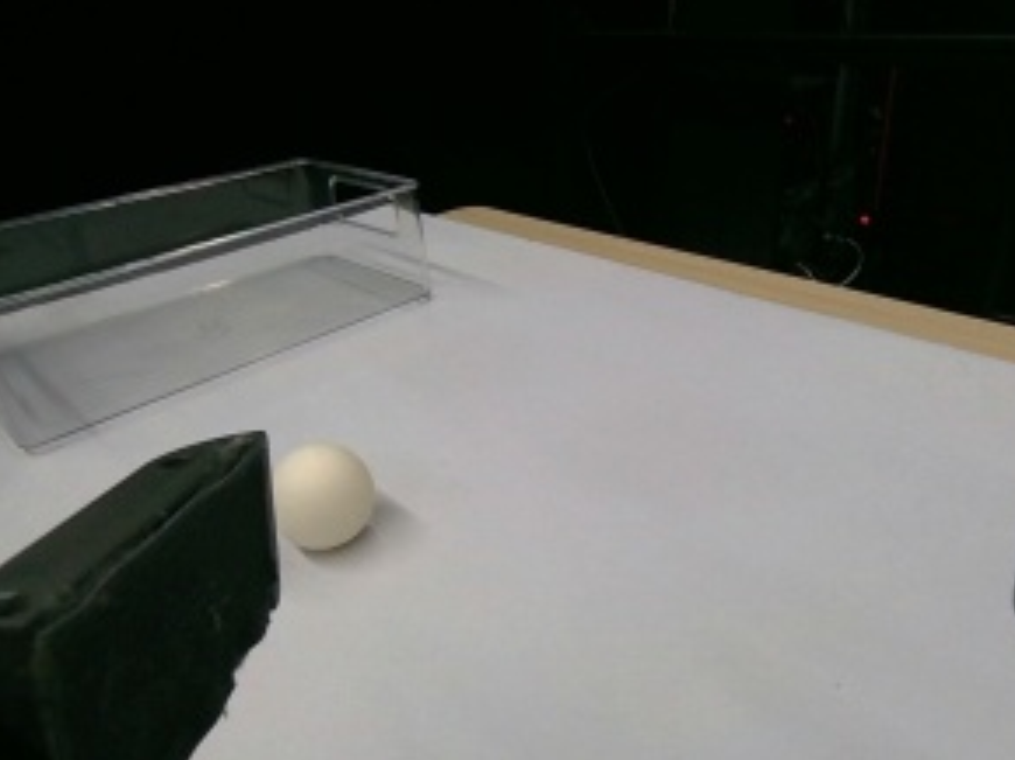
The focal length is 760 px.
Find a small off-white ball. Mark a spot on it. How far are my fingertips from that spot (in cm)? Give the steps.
Where the fingertips would meet: pixel (628, 457), depth ≈ 11.2 cm
Small off-white ball: pixel (320, 478), depth ≈ 27.7 cm
Forward = object depth - fingertip depth = 27.7 - 11.2 = 16.5 cm
Right of the fingertips ≈ -9.9 cm
Down from the fingertips ≈ 2.0 cm
Distance = √(forward² + right² + down²) = √(16.5² + (-9.9)² + 2.0²) = 19.3 cm
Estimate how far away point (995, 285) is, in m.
1.376
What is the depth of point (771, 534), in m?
0.286
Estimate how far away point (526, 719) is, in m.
0.223
